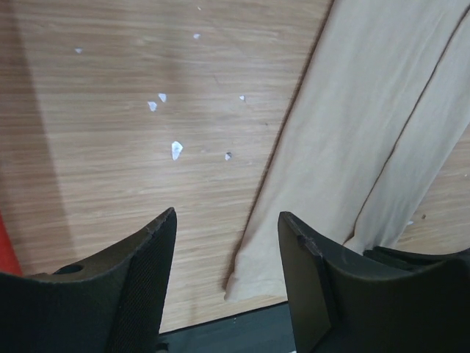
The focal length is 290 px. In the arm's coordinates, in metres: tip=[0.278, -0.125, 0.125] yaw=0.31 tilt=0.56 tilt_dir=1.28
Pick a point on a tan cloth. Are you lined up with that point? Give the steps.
Tan cloth: pixel (380, 48)
Where the gripper would land: (185, 148)
Error right in the image ≈ 0.187 m
Error up in the image ≈ 0.080 m
Image right, in the arm's axes = (cos(yaw), sin(yaw)) = (cos(0.31), sin(0.31)) = (0.952, 0.305)
Image up, in the arm's axes = (-sin(yaw), cos(yaw)) = (-0.305, 0.952)
Move = error right × image right + error up × image up = 0.187 × (0.952, 0.305) + 0.080 × (-0.305, 0.952) = (0.154, 0.133) m
Target = tip + move = (0.278, -0.125) + (0.154, 0.133) = (0.432, 0.008) m
Distance to move = √(0.154² + 0.133²) = 0.203 m
Lined up (within 0.02 m)? 0.203 ≥ 0.02, so no
